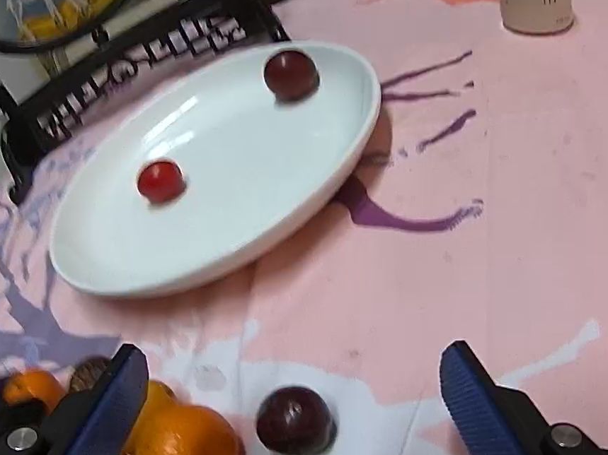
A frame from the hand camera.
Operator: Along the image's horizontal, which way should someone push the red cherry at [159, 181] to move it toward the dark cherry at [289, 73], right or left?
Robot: right
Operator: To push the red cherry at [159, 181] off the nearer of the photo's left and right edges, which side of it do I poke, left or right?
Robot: right
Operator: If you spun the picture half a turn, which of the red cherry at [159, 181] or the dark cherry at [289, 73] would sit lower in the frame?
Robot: the dark cherry
